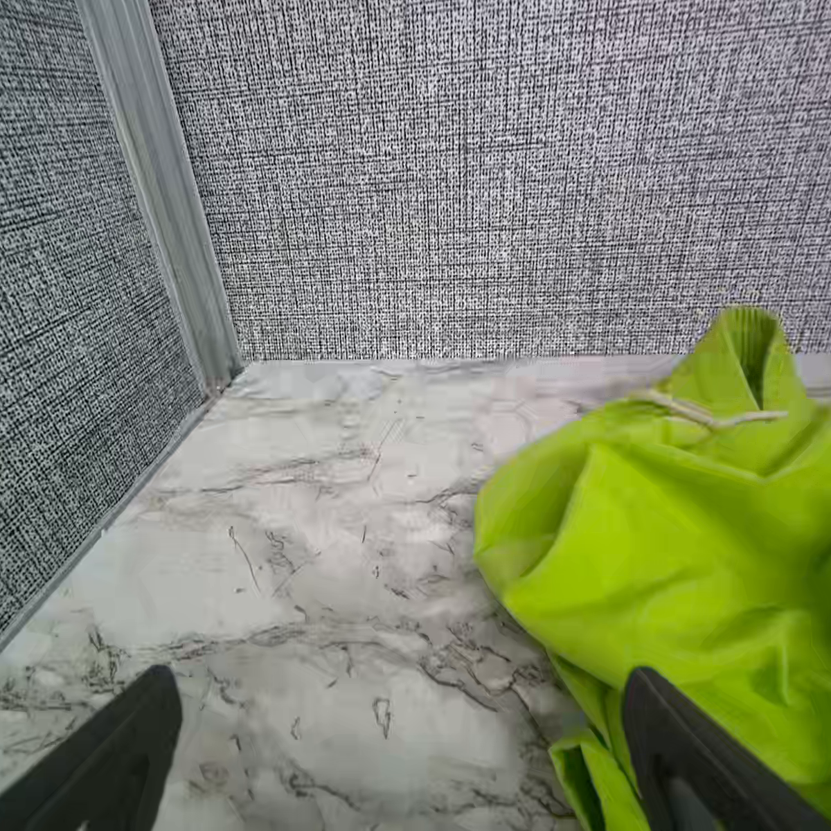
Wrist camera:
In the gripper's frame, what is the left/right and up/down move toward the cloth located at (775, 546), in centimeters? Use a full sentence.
It's 14.6 cm right and 3.0 cm down in the gripper's frame.
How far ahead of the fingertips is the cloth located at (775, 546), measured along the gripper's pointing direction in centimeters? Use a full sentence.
Ignoring sideways offset, the cloth is ahead of the fingertips along the gripper's axis by 7.6 cm.
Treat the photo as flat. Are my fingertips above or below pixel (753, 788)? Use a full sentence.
In the photo, the fingertips are above pixel (753, 788).
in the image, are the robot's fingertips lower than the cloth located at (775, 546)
Yes.
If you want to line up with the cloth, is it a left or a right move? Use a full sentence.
From the hand's current position, the cloth is to the right.
